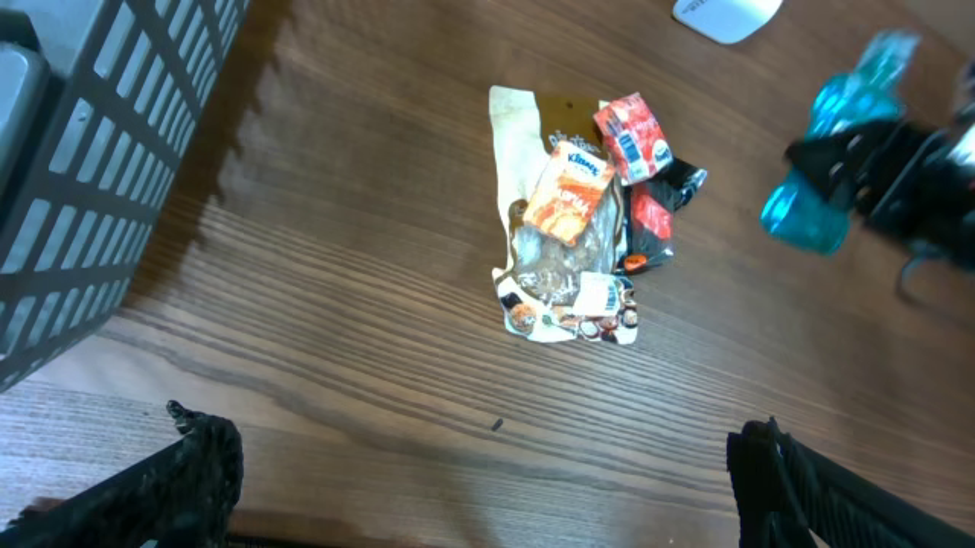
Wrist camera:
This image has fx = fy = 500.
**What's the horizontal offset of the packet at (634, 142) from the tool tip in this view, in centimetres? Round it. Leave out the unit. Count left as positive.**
-13

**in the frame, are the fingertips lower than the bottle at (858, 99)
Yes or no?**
yes

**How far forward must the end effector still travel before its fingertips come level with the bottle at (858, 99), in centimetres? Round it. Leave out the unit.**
30

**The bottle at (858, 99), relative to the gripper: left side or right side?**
right

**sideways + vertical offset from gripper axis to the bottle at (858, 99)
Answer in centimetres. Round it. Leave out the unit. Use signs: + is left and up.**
-26, 3

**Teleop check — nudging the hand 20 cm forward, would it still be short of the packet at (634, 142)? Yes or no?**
yes

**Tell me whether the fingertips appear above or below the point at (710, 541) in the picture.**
above

